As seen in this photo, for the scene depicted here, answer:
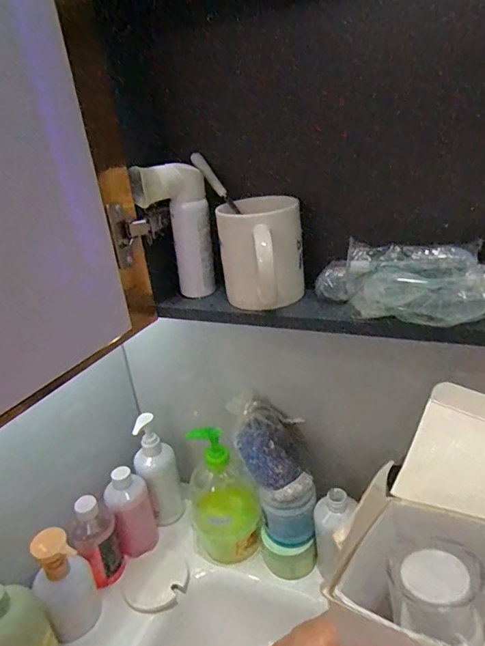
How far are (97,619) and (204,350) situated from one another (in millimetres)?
380

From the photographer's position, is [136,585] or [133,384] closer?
[136,585]

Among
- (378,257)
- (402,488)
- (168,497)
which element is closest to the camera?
(402,488)

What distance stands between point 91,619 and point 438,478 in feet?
1.617

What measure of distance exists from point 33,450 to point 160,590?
0.241m

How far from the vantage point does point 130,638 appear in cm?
55.0

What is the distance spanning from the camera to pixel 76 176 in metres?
0.364

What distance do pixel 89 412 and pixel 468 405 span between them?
506 millimetres

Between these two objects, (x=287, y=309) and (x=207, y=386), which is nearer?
(x=287, y=309)

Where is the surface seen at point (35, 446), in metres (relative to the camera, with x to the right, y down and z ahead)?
(-0.258, 0.153, 0.563)

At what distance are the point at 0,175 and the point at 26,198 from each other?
0.146ft

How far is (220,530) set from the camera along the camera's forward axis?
623 mm

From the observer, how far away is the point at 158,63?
1.349 feet

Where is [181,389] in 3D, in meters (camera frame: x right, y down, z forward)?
(-0.098, 0.107, 0.727)

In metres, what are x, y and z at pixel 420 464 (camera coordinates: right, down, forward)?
(0.096, 0.076, 0.244)

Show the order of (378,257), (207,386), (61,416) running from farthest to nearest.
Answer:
(207,386) → (61,416) → (378,257)

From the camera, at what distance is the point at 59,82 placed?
0.338m

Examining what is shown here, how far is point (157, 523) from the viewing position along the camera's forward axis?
665mm

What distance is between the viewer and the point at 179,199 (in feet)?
1.449

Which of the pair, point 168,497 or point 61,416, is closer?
point 61,416

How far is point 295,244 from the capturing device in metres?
0.429

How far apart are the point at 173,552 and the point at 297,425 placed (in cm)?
25.7

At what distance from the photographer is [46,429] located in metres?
0.570
